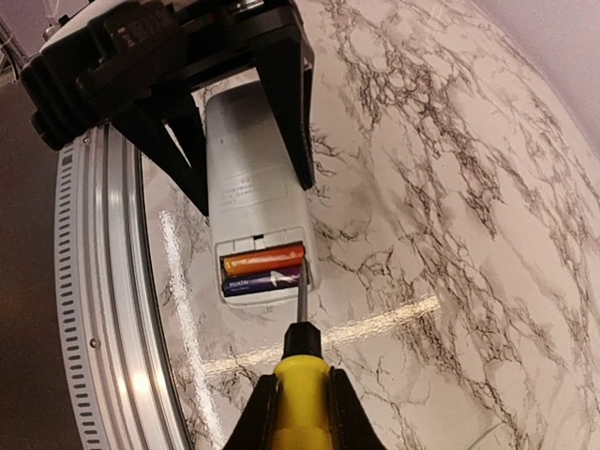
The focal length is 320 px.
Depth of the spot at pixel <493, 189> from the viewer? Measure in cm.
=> 35.6
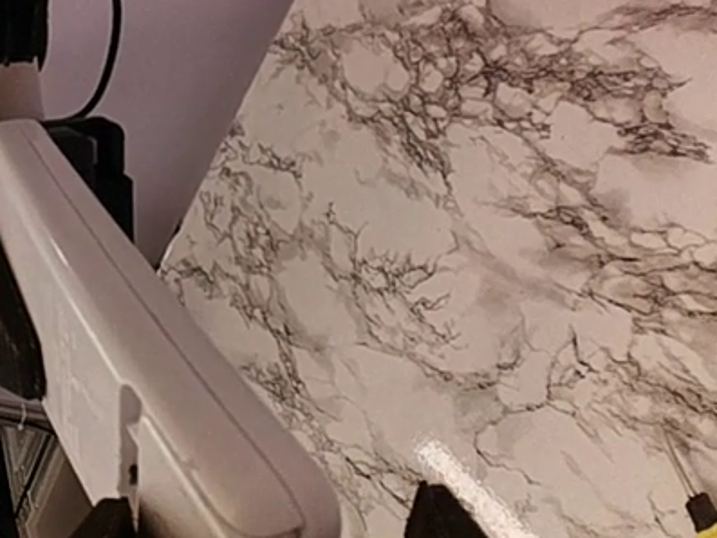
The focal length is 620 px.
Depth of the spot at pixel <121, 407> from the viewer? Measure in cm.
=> 8.4
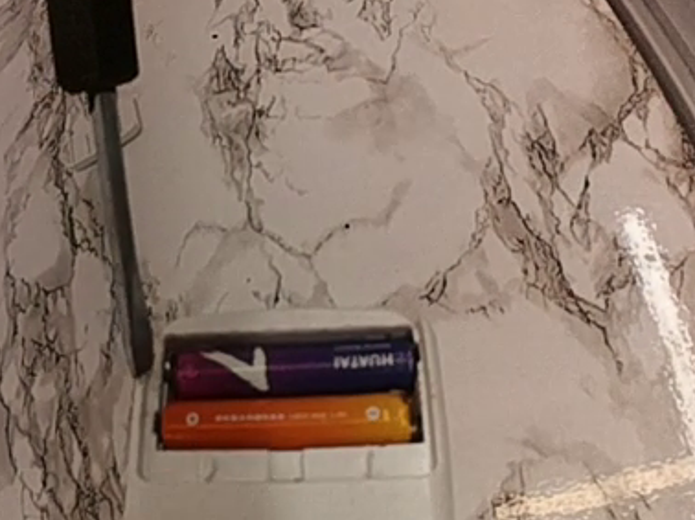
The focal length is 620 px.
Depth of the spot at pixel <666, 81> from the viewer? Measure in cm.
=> 26.1
